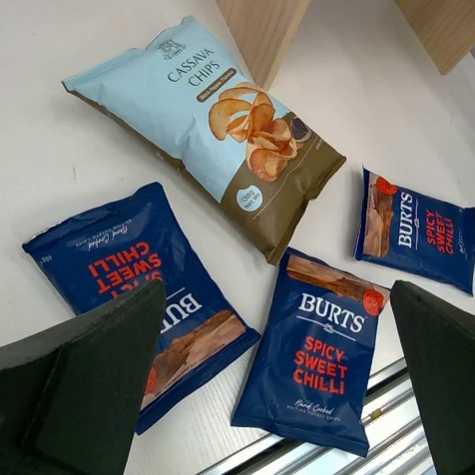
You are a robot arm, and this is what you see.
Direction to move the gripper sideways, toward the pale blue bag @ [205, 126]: left.
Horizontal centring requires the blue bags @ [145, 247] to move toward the right.
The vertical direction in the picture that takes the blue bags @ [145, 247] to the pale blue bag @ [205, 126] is up.
